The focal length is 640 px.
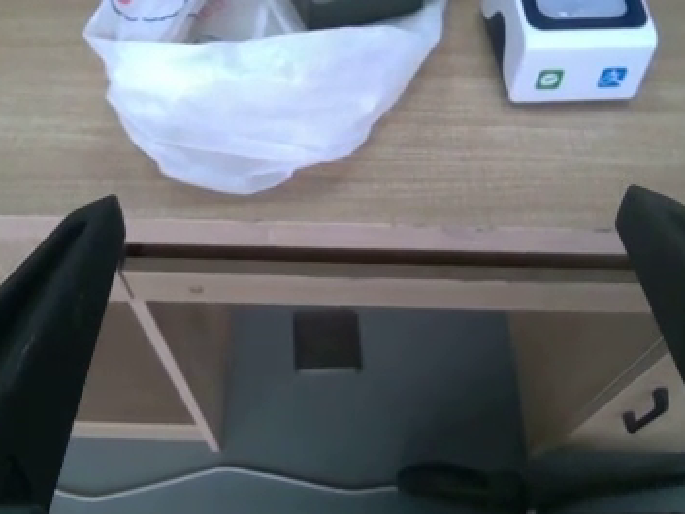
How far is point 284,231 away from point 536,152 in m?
0.185

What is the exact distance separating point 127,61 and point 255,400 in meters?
0.807

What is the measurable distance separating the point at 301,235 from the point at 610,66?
0.244 meters

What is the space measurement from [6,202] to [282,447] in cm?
73.3

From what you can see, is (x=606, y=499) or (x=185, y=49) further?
(x=606, y=499)

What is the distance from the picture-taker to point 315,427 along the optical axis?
3.488ft

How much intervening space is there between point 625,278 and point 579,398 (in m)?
0.395

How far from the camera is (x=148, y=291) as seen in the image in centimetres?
52.8

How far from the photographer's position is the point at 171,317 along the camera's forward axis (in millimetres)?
680

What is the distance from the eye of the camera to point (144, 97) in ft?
1.187

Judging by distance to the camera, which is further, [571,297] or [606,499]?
[606,499]

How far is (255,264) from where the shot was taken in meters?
0.508

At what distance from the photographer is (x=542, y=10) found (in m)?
0.446

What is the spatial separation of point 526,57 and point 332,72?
14.6 cm

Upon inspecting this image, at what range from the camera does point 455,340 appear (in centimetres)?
115.5

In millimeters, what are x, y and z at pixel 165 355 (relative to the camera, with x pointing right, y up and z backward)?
(-191, -107, -691)

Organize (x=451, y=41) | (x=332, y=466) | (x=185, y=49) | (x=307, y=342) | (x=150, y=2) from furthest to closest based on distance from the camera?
(x=307, y=342) → (x=332, y=466) → (x=451, y=41) → (x=150, y=2) → (x=185, y=49)

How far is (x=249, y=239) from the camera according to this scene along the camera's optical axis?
0.425 metres

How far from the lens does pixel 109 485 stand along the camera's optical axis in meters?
1.004

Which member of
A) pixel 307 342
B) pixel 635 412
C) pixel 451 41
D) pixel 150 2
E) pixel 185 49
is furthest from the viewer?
pixel 307 342

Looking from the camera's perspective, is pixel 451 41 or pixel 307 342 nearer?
pixel 451 41

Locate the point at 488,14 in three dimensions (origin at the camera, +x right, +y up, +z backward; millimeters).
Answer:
(112, 187, -502)

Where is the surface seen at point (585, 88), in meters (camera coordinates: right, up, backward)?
(0.172, 0.120, -0.466)
